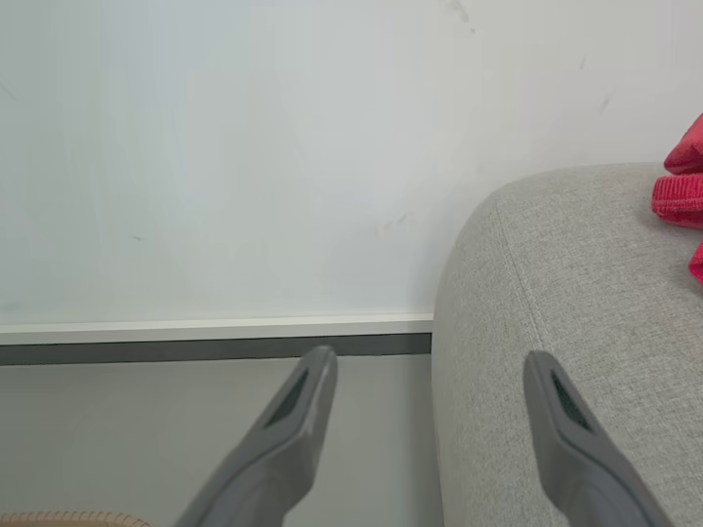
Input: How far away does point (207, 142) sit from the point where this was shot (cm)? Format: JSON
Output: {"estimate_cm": 53.5}
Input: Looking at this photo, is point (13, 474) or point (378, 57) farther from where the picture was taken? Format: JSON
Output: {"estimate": "point (13, 474)"}
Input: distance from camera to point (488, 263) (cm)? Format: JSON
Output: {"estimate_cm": 31.8}
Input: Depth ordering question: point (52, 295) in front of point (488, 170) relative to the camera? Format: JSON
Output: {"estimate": false}
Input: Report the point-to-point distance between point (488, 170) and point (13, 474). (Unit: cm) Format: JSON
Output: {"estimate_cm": 64.3}
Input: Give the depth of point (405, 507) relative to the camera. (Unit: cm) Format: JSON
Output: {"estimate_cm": 48.8}
